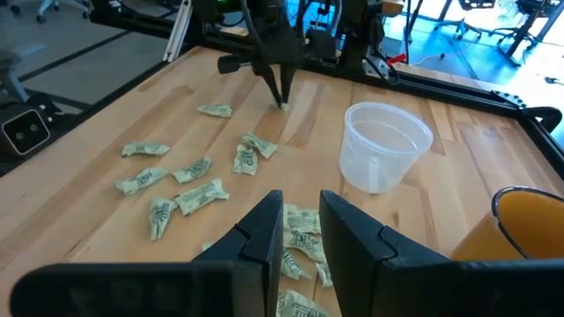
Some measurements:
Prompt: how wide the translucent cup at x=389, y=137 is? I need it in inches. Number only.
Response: 3.6

